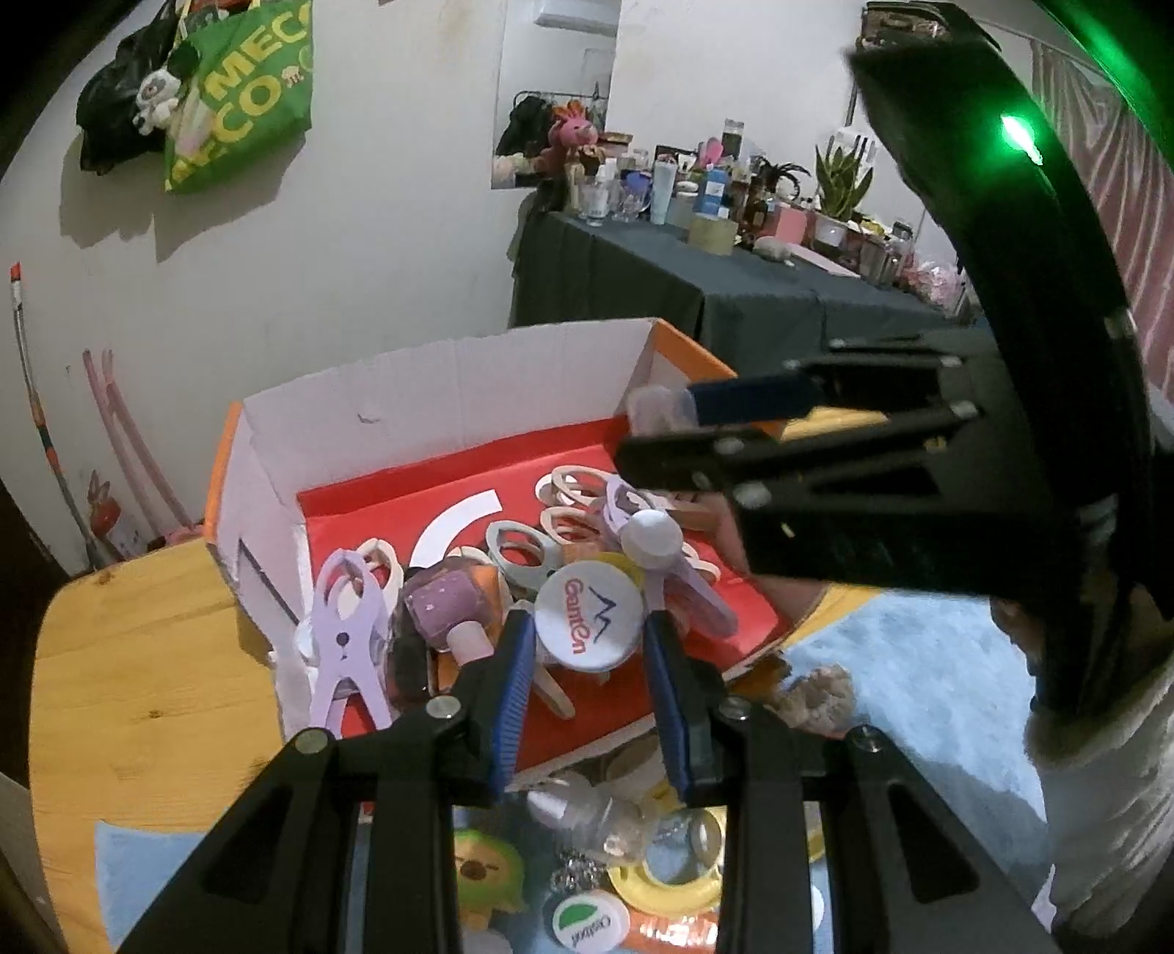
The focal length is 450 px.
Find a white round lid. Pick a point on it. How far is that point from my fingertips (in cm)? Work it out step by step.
Where the fingertips would meet: at (587, 626), depth ≈ 13.1 cm
White round lid: at (584, 606), depth ≈ 12.2 cm
Ahead = object depth − fingertip depth = 12.2 − 13.1 = -0.9 cm
Right of the fingertips ≈ -0.1 cm
Down from the fingertips ≈ -0.8 cm
Straight-line distance = √(ahead² + right² + down²) = √((-0.9)² + (-0.1)² + (-0.8)²) = 1.2 cm
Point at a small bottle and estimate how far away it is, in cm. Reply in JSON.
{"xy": [588, 812], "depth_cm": 15.4}
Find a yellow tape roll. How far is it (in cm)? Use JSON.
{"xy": [672, 874], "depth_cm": 15.3}
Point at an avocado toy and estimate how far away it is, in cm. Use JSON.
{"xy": [485, 874], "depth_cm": 12.9}
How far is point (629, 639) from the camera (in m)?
0.117
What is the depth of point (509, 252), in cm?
101.6
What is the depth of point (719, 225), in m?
0.717
